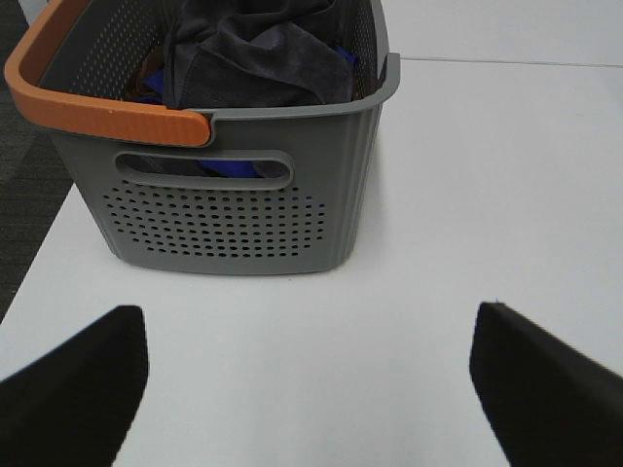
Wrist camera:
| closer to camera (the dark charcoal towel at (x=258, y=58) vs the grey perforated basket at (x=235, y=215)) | The grey perforated basket |
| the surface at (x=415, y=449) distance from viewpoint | 13.5 inches |
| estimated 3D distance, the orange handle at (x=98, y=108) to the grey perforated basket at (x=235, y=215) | 4.8 inches |
